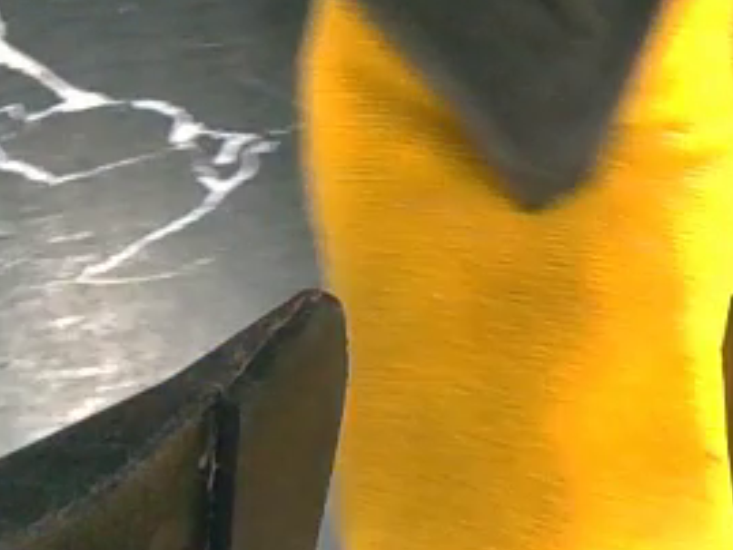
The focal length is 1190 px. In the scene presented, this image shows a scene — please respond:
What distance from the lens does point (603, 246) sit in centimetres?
18.3

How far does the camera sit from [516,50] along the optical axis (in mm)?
165

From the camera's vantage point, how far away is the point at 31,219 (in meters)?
0.229

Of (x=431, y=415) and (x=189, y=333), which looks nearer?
(x=431, y=415)

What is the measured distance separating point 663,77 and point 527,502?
0.070 meters

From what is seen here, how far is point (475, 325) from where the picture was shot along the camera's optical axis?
189 mm

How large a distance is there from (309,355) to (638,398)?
2.80 inches

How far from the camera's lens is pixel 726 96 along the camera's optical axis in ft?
0.600

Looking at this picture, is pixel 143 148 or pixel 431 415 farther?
pixel 143 148

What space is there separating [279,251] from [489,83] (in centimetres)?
7.2

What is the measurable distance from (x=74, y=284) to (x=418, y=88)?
8.0 centimetres

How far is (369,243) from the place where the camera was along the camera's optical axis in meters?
0.195

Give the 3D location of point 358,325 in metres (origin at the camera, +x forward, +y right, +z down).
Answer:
(0.196, 0.000, 0.008)

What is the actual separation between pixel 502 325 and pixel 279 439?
74 millimetres

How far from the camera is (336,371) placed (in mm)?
149

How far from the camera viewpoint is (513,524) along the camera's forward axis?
0.187m

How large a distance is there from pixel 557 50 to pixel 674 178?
31 mm

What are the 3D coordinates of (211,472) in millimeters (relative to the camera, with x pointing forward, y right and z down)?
(99, -12, 15)

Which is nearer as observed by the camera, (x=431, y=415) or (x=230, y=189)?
(x=431, y=415)

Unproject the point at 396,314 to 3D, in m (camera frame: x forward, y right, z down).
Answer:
(0.193, 0.006, 0.006)

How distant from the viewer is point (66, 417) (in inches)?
9.12
